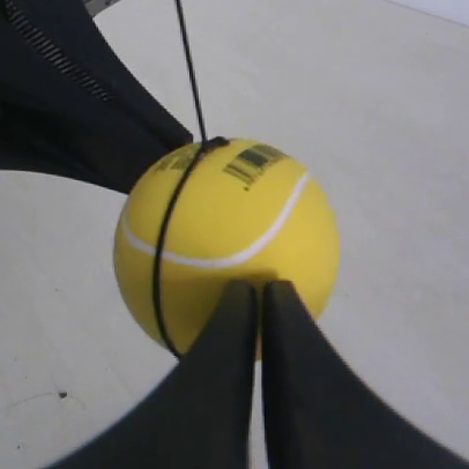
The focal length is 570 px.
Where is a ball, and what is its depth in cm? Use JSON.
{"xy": [226, 238], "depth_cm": 11.1}
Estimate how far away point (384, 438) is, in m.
0.064
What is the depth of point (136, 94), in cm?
15.7
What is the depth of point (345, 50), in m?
0.599
